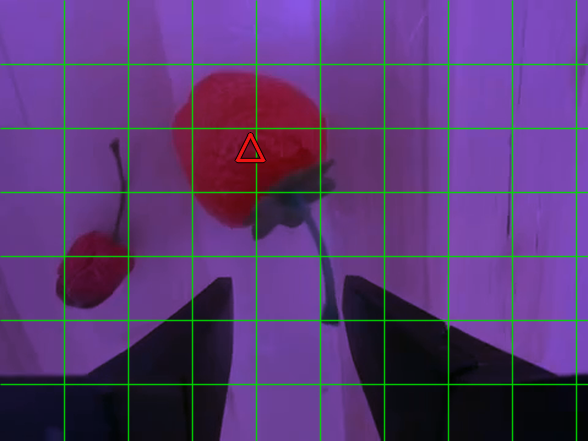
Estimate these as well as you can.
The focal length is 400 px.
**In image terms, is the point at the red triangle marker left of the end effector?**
yes

